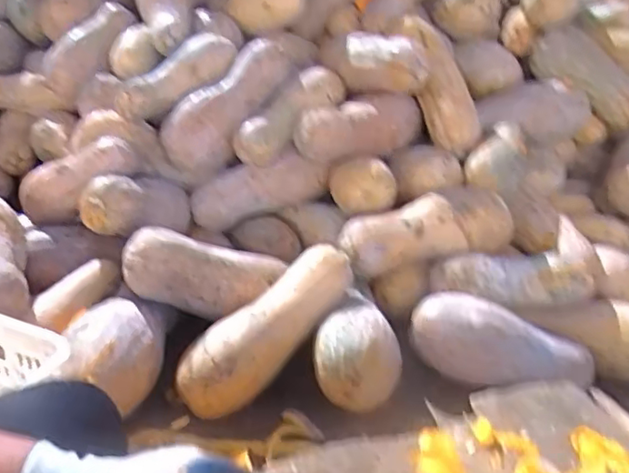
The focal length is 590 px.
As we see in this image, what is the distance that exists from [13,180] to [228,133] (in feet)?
2.107

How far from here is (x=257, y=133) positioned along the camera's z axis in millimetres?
1371

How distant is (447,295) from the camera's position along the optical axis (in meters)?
1.177

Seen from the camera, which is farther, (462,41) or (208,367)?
(462,41)

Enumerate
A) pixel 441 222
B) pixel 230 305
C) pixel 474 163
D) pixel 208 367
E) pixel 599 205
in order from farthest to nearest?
pixel 599 205 > pixel 474 163 > pixel 441 222 > pixel 230 305 > pixel 208 367

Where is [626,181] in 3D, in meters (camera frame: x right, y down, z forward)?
(0.824, -0.145, 1.556)

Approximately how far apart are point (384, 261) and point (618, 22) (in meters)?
1.318

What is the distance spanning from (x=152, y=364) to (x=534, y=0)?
154.2 cm

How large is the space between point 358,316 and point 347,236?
20.1 cm

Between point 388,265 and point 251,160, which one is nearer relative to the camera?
point 388,265

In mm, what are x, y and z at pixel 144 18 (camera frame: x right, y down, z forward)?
(-429, -548, 1484)

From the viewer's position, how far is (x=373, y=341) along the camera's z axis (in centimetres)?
104.6

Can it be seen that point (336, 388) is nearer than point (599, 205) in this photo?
Yes

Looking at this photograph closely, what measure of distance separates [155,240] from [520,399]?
68.9cm

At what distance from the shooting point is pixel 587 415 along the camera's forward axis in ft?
2.328

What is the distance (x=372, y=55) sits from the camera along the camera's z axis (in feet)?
4.745

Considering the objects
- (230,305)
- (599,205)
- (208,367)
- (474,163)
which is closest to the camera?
(208,367)

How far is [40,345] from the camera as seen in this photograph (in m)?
0.779

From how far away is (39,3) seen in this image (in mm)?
1594

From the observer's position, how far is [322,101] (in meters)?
1.429

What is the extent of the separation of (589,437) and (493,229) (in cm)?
67.6

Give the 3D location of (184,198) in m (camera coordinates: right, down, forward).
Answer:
(-0.301, -0.087, 1.360)

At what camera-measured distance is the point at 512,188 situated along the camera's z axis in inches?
54.02
